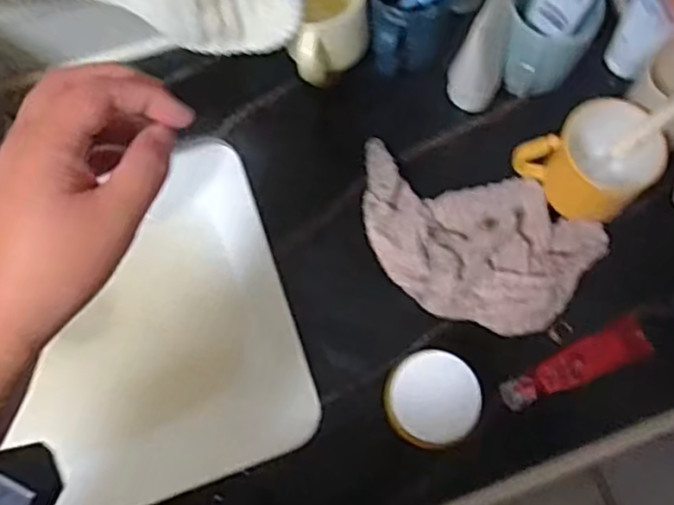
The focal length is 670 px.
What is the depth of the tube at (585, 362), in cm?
58.2
